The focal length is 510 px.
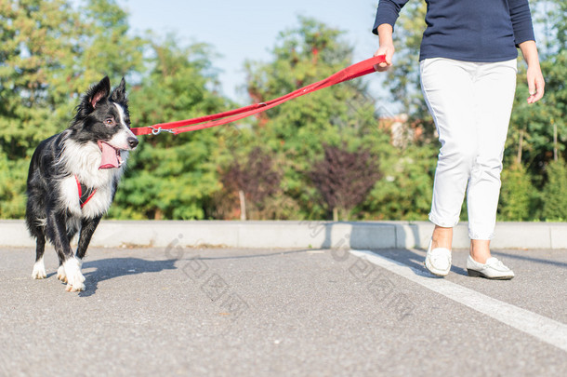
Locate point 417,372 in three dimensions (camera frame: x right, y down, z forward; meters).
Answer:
(0.46, 0.63, 1.76)

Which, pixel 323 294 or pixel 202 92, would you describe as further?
pixel 202 92

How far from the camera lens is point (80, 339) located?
7.24 ft

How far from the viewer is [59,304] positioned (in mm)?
2941

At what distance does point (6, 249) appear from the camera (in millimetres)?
5898

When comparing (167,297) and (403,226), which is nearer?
(167,297)

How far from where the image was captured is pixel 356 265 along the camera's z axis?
14.9ft

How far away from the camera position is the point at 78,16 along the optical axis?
18.0 meters

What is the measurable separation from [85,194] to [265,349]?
2.12 metres

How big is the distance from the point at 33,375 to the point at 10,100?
1610 centimetres

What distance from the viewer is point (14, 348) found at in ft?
6.80

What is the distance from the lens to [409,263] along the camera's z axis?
4617 mm

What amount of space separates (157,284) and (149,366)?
5.97 feet

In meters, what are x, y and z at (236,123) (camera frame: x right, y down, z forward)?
(-1.38, -1.92, 15.05)

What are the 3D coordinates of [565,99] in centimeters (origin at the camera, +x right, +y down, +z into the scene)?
(750, -237, 1358)

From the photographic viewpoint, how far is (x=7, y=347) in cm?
208

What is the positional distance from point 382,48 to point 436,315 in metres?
1.72

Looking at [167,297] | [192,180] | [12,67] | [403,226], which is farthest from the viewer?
[12,67]

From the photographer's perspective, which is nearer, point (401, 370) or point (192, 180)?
point (401, 370)

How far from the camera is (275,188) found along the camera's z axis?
12742 millimetres

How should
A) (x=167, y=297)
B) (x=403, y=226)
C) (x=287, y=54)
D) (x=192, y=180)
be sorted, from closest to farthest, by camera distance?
(x=167, y=297)
(x=403, y=226)
(x=192, y=180)
(x=287, y=54)

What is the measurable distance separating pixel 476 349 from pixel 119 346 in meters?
1.44

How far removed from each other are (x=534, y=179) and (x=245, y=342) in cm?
1456
